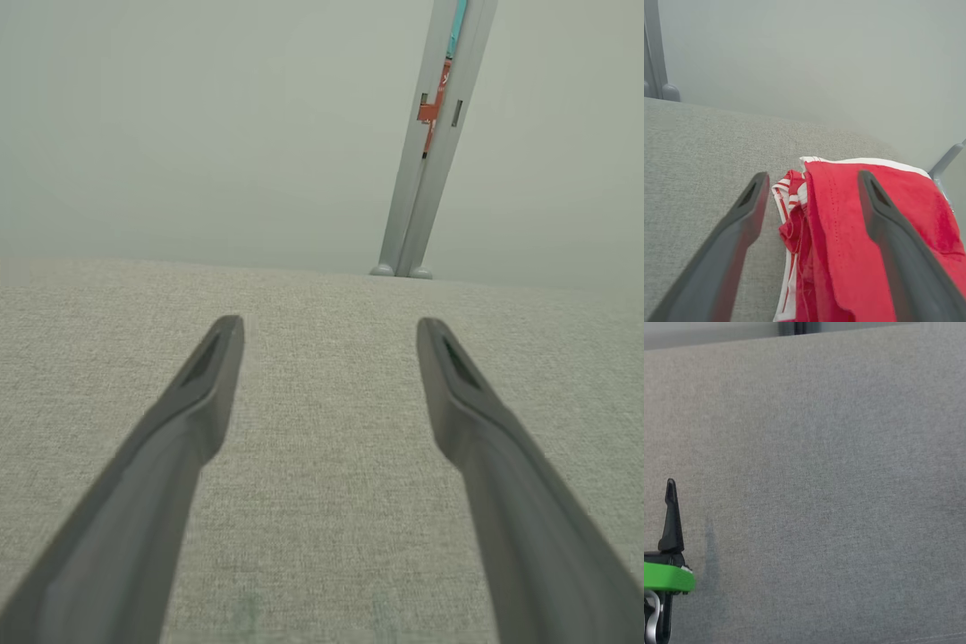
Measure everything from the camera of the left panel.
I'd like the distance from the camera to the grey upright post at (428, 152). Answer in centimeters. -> 63.3 centimeters.
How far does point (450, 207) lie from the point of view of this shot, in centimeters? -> 68.1 centimeters.
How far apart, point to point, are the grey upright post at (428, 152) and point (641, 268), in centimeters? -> 46.5 centimeters.
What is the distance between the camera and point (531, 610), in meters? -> 0.055 meters.
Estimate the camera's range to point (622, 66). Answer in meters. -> 0.583 meters.
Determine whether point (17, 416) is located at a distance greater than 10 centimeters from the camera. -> Yes.
